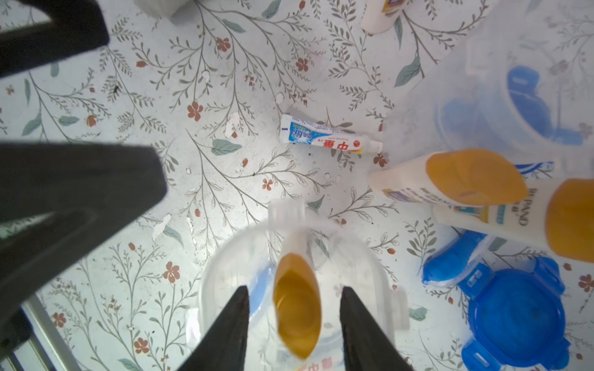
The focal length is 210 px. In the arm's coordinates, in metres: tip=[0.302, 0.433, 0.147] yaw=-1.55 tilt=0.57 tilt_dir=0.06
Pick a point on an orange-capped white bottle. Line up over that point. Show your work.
Orange-capped white bottle: at (297, 305)
Where the gripper would land: (295, 299)
Gap right in the image ≈ 0.001 m
Gap up in the image ≈ -0.002 m
Image right, in the arm's axes = (cos(yaw), sin(yaw)) = (cos(-1.55), sin(-1.55)) = (0.021, -1.000)
Image up, in the arm's axes = (-sin(yaw), cos(yaw)) = (1.000, 0.021)
Move = gap right * image right + gap up * image up = 0.001 * (0.021, -1.000) + (-0.002) * (1.000, 0.021) = (-0.002, -0.001) m
Target = tip + move = (0.302, 0.433) + (-0.002, -0.001) = (0.300, 0.432) m
Length of the move = sqrt((-0.002)^2 + (-0.001)^2) = 0.002 m
Already lined up (within 0.02 m)? 0.002 < 0.02, so yes
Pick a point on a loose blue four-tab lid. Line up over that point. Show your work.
Loose blue four-tab lid: at (514, 311)
Where the gripper would land: (295, 299)
Gap right in the image ≈ 0.219 m
Gap up in the image ≈ -0.058 m
Image right, in the arm's axes = (cos(yaw), sin(yaw)) = (cos(-1.55), sin(-1.55)) = (0.021, -1.000)
Image up, in the arm's axes = (-sin(yaw), cos(yaw)) = (1.000, 0.021)
Move = gap right * image right + gap up * image up = 0.219 * (0.021, -1.000) + (-0.058) * (1.000, 0.021) = (-0.053, -0.220) m
Target = tip + move = (0.302, 0.433) + (-0.053, -0.220) = (0.249, 0.213) m
Length of the move = sqrt((-0.053)^2 + (-0.220)^2) = 0.226 m
Already lined up (within 0.02 m)? 0.226 >= 0.02, so no
